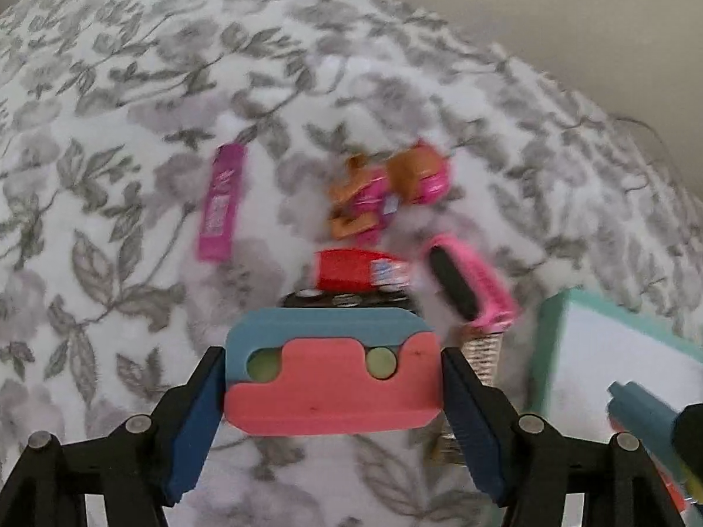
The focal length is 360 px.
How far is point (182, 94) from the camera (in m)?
0.252
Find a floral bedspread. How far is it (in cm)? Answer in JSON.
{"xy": [38, 267], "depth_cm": 18.6}
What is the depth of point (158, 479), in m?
0.061
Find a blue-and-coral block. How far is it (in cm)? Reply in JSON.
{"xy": [330, 373], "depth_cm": 10.6}
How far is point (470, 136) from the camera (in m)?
0.259
